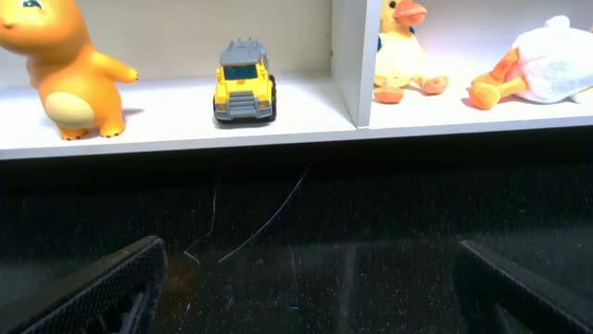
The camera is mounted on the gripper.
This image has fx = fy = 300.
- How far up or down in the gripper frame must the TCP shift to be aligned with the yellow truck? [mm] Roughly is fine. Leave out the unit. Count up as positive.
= +18
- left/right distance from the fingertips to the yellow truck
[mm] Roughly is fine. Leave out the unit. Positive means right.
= -56
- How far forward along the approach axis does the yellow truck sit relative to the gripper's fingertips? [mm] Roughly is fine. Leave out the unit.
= 221
